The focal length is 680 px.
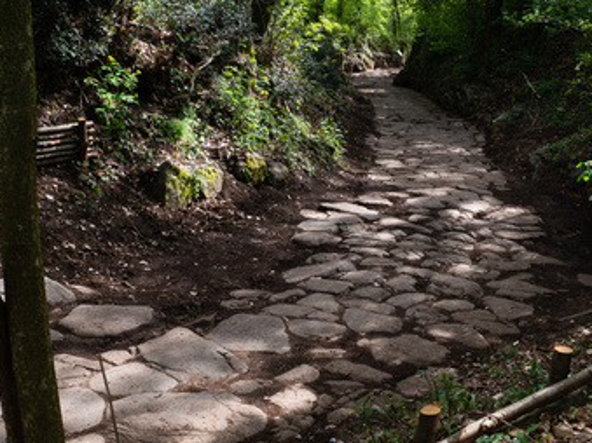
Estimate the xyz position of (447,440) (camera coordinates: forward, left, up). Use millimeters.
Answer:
(2817, -654, -944)

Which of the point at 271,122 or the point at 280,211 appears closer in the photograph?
the point at 280,211

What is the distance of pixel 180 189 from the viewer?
6959 mm

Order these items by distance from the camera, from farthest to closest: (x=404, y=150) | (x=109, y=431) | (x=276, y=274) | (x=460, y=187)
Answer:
1. (x=404, y=150)
2. (x=460, y=187)
3. (x=276, y=274)
4. (x=109, y=431)

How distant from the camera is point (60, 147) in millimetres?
6539

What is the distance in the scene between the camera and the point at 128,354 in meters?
4.42

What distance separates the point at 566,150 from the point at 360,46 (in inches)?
759

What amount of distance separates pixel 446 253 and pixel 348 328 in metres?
1.95

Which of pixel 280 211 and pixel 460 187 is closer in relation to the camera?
pixel 280 211

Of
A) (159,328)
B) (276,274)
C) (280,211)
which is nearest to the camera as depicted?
(159,328)

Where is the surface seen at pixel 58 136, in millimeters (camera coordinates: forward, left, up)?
(6524, 2067, 747)

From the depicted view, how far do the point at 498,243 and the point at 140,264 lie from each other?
341 cm

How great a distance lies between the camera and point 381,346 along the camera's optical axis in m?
4.54

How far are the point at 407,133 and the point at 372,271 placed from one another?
26.0 feet

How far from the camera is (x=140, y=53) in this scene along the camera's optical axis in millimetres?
7704

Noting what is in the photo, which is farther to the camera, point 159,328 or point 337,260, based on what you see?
point 337,260

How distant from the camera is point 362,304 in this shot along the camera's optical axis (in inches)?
205

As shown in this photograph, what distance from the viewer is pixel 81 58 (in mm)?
7128

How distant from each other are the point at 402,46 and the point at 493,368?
98.3 ft

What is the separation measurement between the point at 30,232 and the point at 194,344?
9.41 feet

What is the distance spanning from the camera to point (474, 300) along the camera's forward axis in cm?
525

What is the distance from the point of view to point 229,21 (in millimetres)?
9189

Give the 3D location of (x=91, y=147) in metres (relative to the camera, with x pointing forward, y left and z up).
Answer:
(6.88, 1.89, 0.69)
